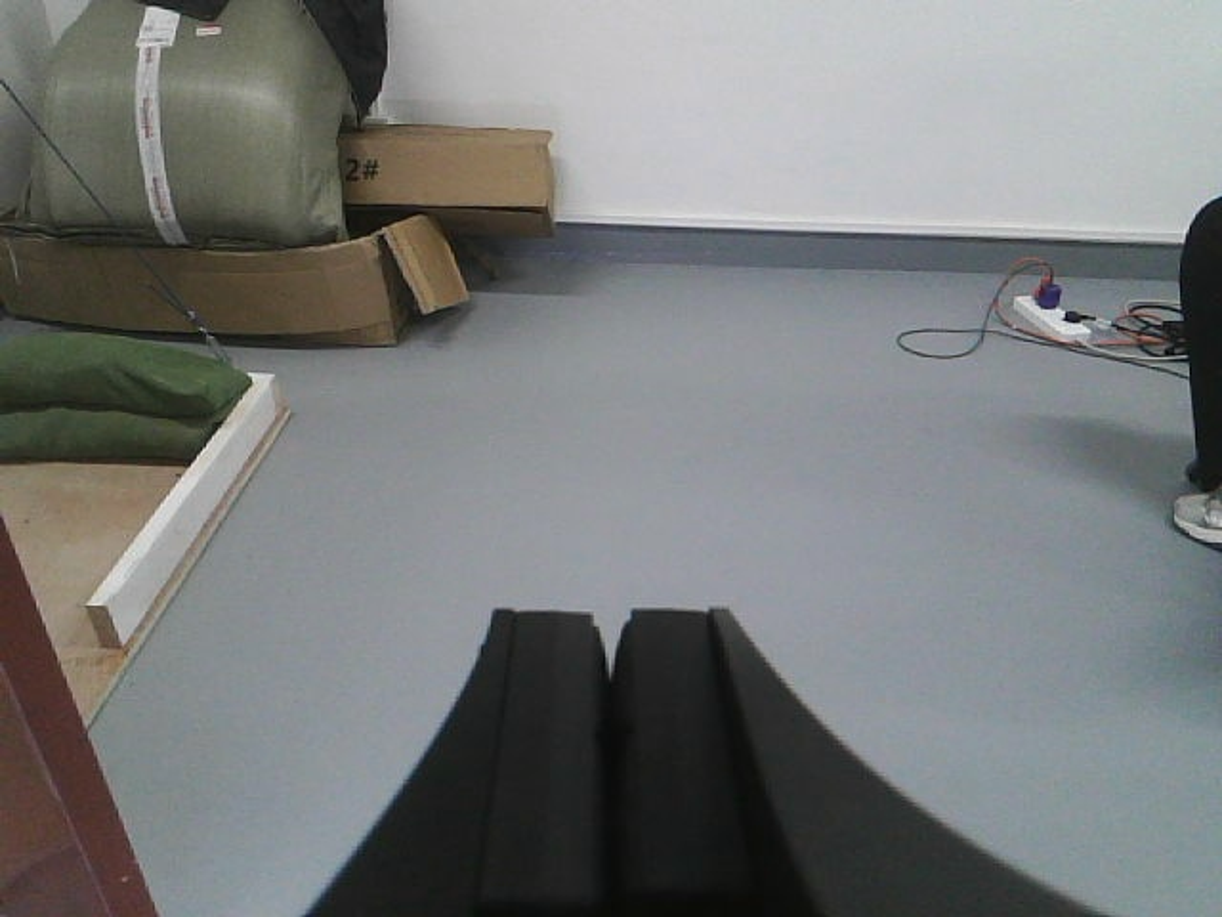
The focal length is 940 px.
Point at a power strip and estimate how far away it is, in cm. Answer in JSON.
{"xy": [1051, 323], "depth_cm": 226.6}
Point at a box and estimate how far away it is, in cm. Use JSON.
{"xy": [482, 180], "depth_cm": 223.0}
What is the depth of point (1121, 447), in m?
1.851
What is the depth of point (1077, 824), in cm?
113.4
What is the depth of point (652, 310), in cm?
237.3
